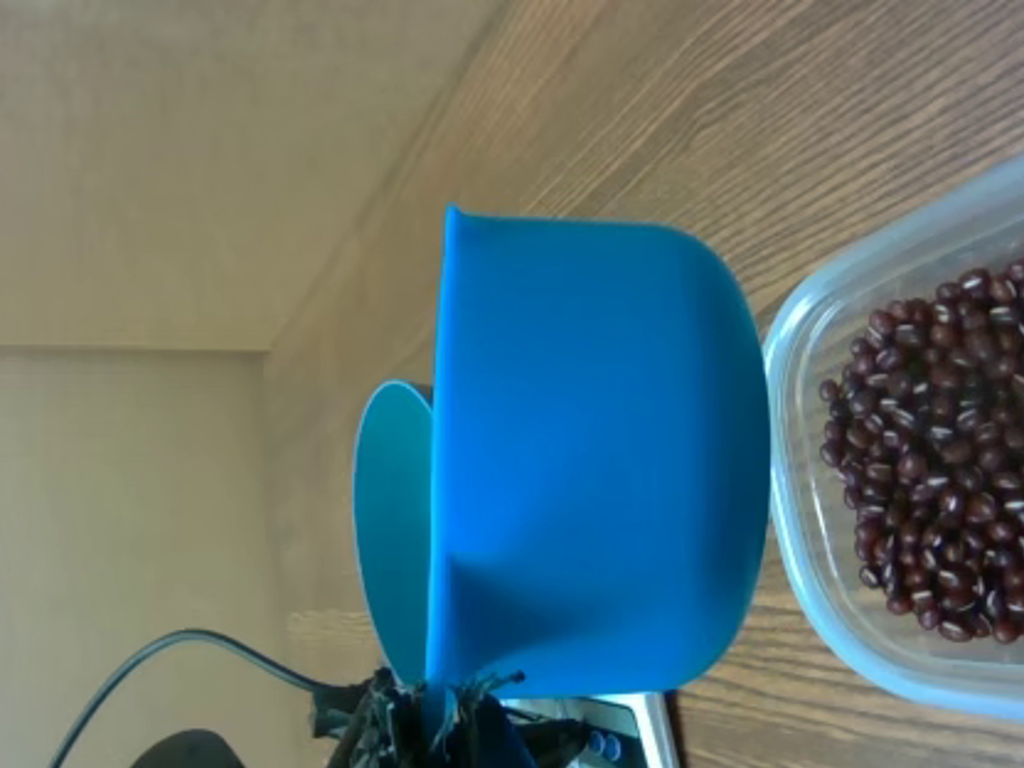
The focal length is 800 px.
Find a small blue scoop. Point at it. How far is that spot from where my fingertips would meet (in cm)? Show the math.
Where the fingertips would meet: pixel (451, 732), depth ≈ 9.5 cm
Small blue scoop: pixel (599, 377), depth ≈ 9.4 cm
Ahead = object depth − fingertip depth = 9.4 − 9.5 = -0.1 cm
Right of the fingertips ≈ 1.7 cm
Down from the fingertips ≈ -4.2 cm
Distance = √(ahead² + right² + down²) = √((-0.1)² + 1.7² + (-4.2)²) = 4.5 cm
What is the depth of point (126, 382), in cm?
109.2
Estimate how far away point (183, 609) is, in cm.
111.9
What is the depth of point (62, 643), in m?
1.042
